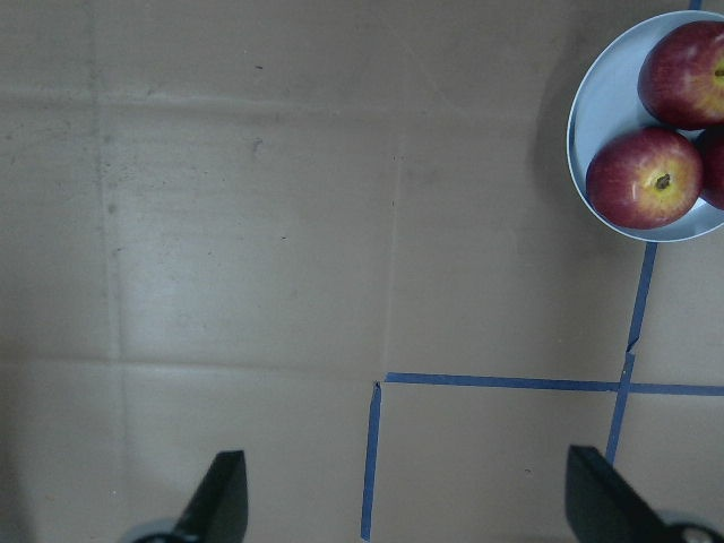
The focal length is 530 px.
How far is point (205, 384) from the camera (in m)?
0.495
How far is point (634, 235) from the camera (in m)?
0.449
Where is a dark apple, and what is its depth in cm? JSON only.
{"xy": [645, 175], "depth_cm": 38.4}
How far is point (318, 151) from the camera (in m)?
0.443
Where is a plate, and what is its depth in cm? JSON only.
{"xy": [606, 110], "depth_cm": 43.1}
